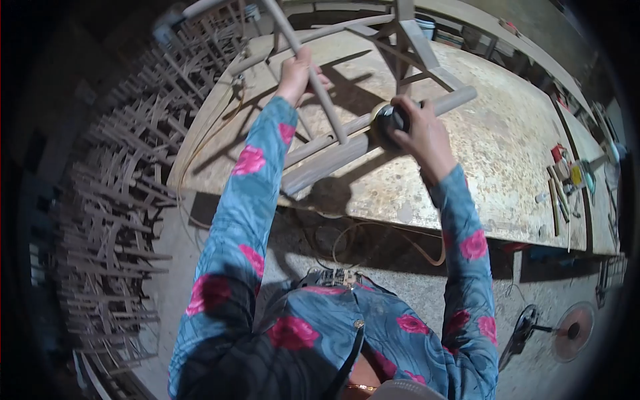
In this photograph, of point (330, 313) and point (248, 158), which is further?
point (248, 158)

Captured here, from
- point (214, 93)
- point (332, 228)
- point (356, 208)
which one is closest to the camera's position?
point (356, 208)

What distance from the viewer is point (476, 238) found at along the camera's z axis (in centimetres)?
24.9

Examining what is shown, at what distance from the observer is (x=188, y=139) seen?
829mm

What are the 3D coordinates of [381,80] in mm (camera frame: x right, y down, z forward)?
(276, -553, 760)

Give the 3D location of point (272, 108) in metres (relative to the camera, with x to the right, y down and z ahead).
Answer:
(-0.068, -0.144, 0.276)

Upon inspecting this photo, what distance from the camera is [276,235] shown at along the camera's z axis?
4.499ft

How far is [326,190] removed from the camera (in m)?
0.65

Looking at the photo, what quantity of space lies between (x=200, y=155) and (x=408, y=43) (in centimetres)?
88.8

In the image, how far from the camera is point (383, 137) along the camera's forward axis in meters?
0.35

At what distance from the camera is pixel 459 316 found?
0.712 ft

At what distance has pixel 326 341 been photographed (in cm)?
18.3

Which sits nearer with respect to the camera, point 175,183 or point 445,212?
point 445,212

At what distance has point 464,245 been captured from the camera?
0.26 m

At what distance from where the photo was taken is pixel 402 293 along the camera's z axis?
1.14 metres

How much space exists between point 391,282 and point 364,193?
835mm

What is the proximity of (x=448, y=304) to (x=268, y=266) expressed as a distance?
1.22 metres

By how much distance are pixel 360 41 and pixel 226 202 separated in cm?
116.7

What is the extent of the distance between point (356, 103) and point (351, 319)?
2.416ft

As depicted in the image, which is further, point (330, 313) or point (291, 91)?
point (291, 91)

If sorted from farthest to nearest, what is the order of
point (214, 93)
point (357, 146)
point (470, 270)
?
point (214, 93)
point (357, 146)
point (470, 270)

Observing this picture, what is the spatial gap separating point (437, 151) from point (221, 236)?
1.043ft

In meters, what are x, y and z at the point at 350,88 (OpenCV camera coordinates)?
(0.132, -0.490, 0.758)
